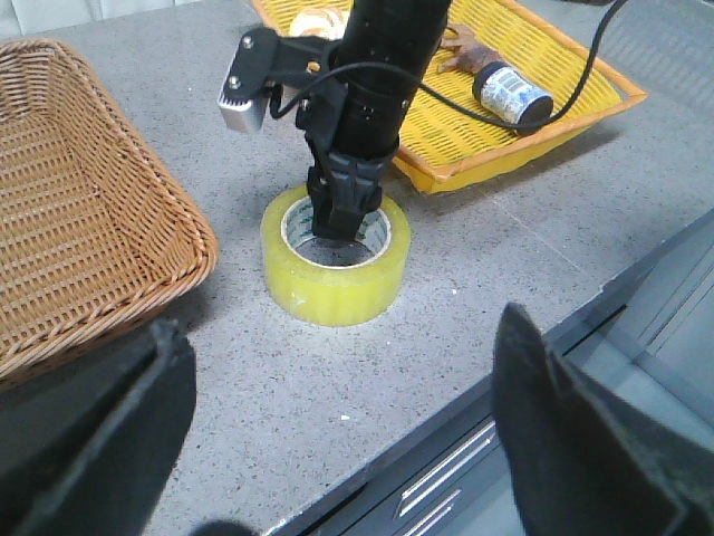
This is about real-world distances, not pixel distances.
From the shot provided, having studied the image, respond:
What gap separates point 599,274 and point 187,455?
345 millimetres

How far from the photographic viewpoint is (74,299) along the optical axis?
0.382 meters

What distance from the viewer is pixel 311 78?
33.1cm

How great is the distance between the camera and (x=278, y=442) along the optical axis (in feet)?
1.110

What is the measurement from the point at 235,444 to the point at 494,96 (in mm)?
427

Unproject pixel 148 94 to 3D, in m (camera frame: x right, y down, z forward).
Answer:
(-0.222, -0.158, 0.586)

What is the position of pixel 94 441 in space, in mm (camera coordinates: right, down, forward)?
(-36, 27, 74)

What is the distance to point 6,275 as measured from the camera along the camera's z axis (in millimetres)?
388

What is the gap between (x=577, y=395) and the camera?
82 mm

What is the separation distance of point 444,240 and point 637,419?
399mm

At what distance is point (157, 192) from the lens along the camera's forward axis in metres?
0.395

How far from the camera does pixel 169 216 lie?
0.386 m

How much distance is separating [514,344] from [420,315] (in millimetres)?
315

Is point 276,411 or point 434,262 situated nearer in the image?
point 276,411

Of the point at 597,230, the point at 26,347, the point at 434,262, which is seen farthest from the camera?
the point at 597,230

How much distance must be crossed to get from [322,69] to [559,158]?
13.14 inches

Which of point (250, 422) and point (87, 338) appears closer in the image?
point (87, 338)

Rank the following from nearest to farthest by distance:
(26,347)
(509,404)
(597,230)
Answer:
(509,404)
(26,347)
(597,230)

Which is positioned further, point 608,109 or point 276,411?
point 608,109

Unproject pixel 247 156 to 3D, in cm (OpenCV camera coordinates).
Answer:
(-10.7, -8.3, 52.9)

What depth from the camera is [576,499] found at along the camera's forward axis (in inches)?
3.20

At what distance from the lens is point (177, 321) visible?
0.391 meters

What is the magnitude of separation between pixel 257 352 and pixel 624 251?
0.326 metres
